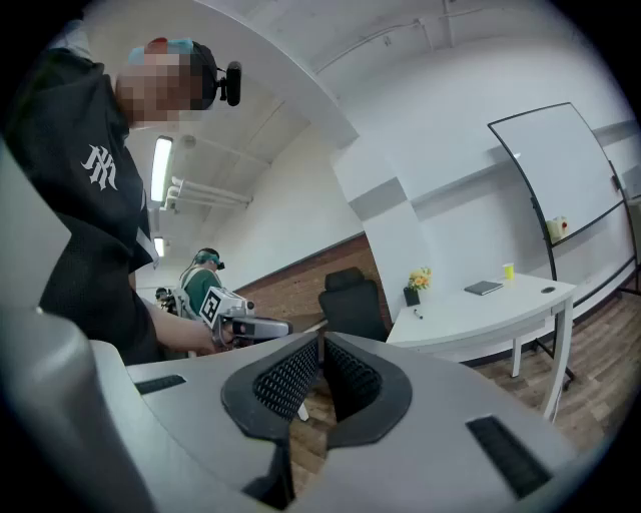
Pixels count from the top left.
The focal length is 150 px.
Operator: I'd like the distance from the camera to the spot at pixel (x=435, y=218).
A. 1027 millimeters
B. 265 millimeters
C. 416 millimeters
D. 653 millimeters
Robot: A.
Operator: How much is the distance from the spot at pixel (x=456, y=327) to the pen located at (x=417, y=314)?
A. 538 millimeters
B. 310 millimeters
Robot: B.
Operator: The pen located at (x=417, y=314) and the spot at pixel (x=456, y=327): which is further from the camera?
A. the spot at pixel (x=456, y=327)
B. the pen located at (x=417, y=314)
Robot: B.
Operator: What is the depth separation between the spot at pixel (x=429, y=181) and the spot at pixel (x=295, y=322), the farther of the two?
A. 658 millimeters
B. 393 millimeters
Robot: A.
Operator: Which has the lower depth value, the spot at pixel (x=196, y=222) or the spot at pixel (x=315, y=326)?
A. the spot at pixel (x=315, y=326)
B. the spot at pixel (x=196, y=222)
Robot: A.
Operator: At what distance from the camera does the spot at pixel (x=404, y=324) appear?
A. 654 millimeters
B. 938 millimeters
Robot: A.
